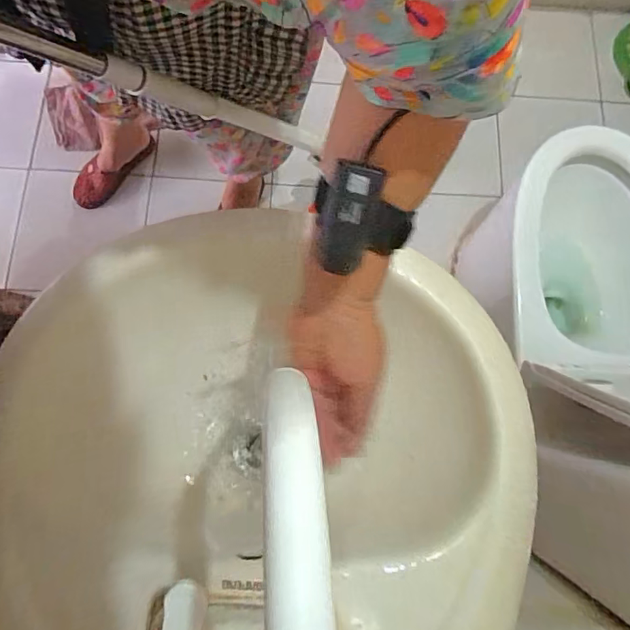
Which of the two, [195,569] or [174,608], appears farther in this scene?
[195,569]

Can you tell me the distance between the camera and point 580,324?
1031 millimetres

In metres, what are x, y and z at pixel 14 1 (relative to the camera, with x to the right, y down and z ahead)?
(-0.237, -0.248, 0.349)

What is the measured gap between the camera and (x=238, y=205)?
1.10 m

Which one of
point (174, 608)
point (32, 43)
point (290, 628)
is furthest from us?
point (32, 43)

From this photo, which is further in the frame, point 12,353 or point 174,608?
point 12,353

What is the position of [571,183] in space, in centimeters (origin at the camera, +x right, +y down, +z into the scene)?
(51.7, -27.6, 97.1)

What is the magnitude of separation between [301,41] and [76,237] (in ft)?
2.83

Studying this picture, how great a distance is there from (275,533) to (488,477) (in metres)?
0.33

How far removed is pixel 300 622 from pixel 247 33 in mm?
456

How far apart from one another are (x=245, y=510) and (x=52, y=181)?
96.6cm

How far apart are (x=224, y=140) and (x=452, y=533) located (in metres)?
0.57

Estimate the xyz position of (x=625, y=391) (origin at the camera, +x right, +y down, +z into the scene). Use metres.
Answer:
(0.396, 0.088, 0.660)

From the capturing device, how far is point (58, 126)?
1.14m

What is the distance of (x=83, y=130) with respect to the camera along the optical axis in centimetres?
113.4

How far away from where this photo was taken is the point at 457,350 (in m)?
0.48

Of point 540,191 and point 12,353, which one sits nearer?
point 12,353

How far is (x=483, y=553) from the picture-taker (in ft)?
1.45

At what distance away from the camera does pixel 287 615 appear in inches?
6.26

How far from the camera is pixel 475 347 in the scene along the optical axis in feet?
1.57

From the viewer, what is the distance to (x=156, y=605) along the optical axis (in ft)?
1.37

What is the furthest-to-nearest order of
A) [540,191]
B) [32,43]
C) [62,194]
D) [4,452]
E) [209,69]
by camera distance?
[62,194] > [540,191] > [209,69] > [4,452] > [32,43]
